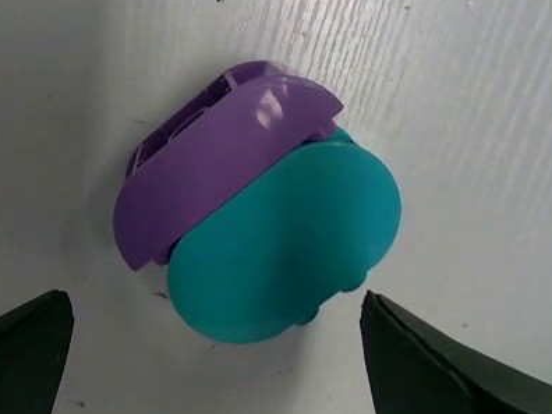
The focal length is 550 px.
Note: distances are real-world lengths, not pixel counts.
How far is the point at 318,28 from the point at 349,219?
0.173ft

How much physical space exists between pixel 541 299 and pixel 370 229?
0.302ft

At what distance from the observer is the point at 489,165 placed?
170 millimetres

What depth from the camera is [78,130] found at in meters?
0.147

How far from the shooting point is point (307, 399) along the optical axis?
0.192m

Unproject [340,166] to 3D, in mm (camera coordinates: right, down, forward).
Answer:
(15, -9, 129)

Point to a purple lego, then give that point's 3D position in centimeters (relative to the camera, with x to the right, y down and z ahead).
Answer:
(208, 162), at (-1.5, -1.0, 12.3)

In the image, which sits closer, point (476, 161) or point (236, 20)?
point (236, 20)

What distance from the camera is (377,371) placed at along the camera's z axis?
13.2 centimetres

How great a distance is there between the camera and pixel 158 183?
12.3cm

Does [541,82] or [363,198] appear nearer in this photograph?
[363,198]

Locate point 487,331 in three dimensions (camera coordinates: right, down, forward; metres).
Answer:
(0.073, 0.043, 0.192)

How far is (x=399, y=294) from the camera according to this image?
0.596 feet

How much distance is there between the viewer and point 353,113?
0.517 feet

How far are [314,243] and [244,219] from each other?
0.060 ft

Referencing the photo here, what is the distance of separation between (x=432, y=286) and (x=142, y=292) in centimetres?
9.4

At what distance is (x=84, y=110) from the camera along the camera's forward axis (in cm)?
14.6

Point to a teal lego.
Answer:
[286,239]
